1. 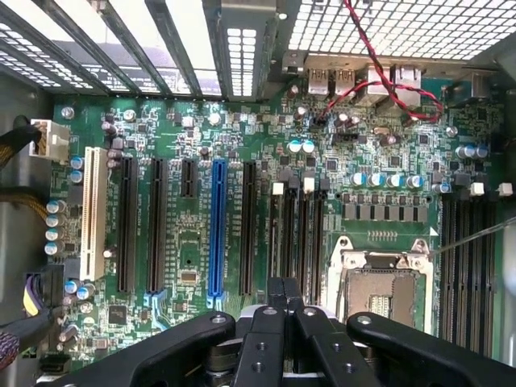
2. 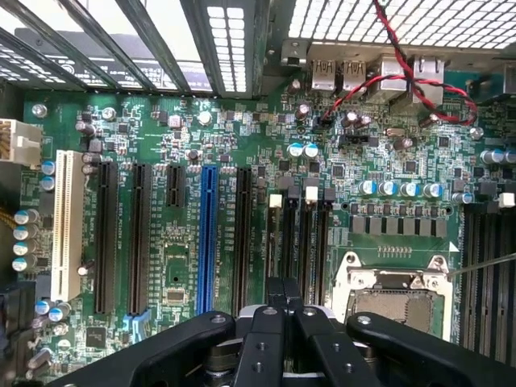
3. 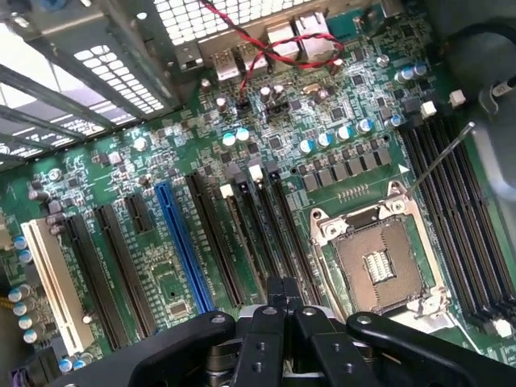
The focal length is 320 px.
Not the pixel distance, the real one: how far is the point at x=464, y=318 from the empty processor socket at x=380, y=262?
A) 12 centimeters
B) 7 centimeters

B) 7 centimeters

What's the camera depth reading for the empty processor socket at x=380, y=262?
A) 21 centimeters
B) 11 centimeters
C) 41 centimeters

A) 21 centimeters

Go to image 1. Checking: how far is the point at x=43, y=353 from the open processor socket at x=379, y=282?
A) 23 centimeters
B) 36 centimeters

A) 23 centimeters

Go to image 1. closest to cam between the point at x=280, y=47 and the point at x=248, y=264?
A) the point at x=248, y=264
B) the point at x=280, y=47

B) the point at x=280, y=47

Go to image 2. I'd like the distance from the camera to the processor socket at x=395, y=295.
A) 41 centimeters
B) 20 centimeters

B) 20 centimeters

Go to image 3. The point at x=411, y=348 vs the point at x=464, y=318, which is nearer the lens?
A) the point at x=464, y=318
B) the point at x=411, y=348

B) the point at x=411, y=348

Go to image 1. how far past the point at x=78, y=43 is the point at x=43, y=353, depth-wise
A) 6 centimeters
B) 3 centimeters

A) 6 centimeters

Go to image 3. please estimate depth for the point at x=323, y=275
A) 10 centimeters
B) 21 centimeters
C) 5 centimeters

B) 21 centimeters

